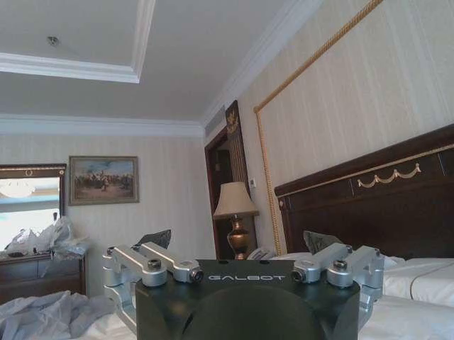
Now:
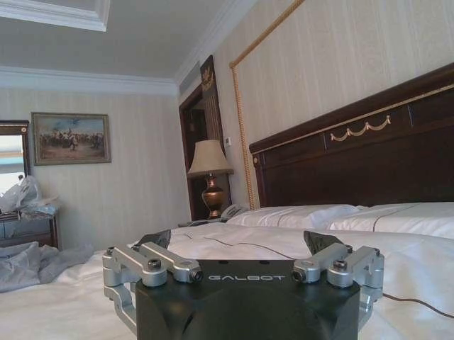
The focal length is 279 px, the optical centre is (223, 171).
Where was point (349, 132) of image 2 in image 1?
[377, 179]
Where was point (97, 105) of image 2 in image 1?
[128, 148]
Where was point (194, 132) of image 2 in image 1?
[219, 171]
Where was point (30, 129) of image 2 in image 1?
[67, 172]
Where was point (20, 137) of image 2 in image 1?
[58, 178]
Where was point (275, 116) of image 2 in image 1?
[300, 160]
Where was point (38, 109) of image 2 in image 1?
[75, 153]
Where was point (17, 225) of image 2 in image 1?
[49, 265]
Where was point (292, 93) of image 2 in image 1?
[316, 138]
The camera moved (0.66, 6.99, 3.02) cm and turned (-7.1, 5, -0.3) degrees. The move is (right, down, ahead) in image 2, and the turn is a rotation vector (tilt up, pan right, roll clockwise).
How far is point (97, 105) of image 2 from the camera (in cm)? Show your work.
Same point in image 1: (128, 148)
Lens distortion: small
Corrected for the turn = (128, 148) rotated by (7.1, -5, 0.3) degrees = (98, 111)
Parallax in y = 111 - 105 = 6 px, too small to triangulate
Depth by eye ≈ 346.2 cm
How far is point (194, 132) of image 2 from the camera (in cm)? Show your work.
Same point in image 1: (219, 171)
Lens distortion: small
Corrected for the turn = (219, 171) rotated by (7.1, -5, 0.3) degrees = (194, 136)
Parallax in y = 136 - 132 = 4 px, too small to triangulate
Depth by eye ≈ 384.7 cm
